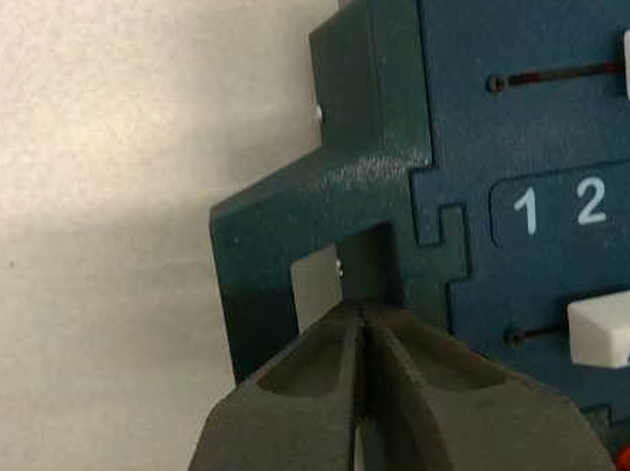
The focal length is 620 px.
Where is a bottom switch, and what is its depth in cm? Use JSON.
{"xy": [619, 326], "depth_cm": 12.7}
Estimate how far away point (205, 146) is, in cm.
20.6
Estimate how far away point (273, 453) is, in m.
0.073
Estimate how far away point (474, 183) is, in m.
0.131
